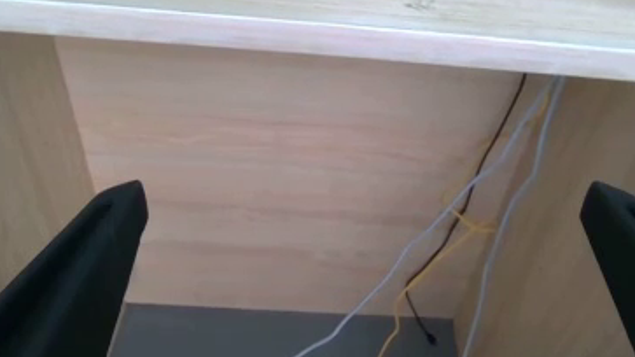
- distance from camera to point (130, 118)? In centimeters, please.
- It's roughly 98.9 cm from the lens.
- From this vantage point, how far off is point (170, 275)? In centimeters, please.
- Looks like 125.2 cm.
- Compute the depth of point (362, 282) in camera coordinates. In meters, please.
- 1.253 m from the camera.
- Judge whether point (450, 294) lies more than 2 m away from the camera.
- No.
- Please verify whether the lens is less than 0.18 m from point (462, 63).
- No.
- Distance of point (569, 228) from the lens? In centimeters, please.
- Its depth is about 83.8 cm.
